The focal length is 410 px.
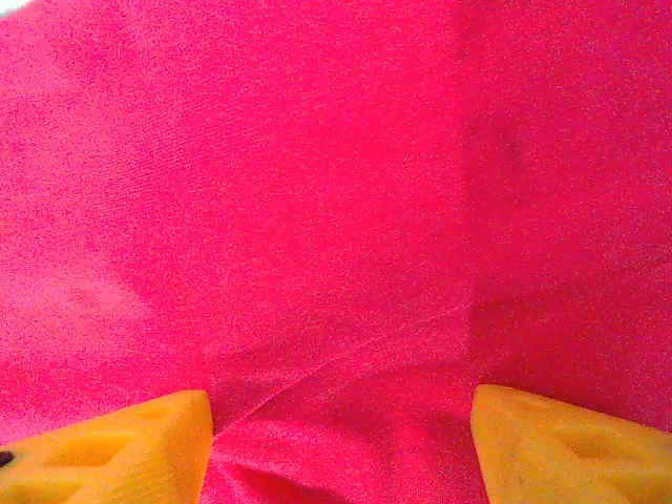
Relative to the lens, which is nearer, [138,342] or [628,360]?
[628,360]

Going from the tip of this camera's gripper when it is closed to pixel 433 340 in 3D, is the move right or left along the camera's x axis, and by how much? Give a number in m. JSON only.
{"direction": "right", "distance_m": 0.021}

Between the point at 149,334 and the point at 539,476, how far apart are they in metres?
0.093

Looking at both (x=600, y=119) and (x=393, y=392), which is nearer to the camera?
(x=600, y=119)

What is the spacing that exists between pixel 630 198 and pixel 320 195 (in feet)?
0.200

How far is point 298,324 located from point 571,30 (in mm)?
79

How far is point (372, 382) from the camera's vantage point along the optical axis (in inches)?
3.88

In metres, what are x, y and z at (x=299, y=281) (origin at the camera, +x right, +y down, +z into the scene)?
(-0.009, 0.007, 0.095)

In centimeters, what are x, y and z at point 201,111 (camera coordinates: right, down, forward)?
(-3.0, -3.1, 9.1)

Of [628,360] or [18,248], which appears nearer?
[628,360]

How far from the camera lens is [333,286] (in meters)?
0.094

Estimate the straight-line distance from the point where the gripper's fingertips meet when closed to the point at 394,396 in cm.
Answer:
1.4

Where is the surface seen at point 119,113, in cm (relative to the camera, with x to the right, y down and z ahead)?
(-5.2, -3.3, 9.6)

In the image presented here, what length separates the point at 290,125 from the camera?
0.088m

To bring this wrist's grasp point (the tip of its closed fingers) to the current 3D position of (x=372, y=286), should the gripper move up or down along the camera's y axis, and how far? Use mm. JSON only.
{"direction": "up", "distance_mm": 28}

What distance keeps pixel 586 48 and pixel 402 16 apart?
0.107ft

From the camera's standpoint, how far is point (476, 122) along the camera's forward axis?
0.080 m

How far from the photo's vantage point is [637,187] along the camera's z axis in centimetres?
7.6

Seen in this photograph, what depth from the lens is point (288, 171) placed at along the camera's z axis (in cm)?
9.2

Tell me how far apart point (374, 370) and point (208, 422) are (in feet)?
0.131

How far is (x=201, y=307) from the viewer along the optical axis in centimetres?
10.3

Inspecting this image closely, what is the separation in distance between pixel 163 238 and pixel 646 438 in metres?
0.105

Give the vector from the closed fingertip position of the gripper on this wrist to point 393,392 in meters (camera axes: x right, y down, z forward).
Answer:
(0.012, -0.002, 0.005)

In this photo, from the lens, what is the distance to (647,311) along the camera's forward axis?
0.080 metres

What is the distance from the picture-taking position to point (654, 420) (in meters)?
0.083
